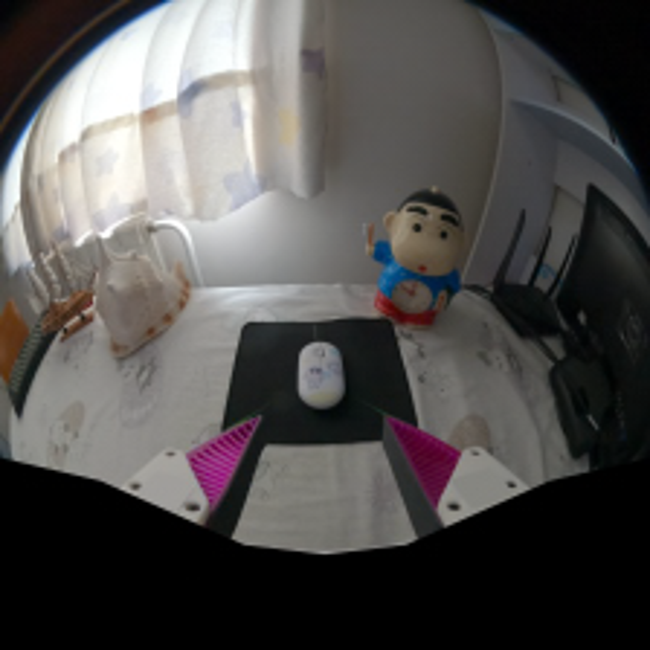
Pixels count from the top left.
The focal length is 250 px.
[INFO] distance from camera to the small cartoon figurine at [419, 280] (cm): 35.1
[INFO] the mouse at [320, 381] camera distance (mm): 310
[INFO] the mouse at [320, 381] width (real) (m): 0.056
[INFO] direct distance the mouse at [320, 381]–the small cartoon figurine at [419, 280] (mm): 202
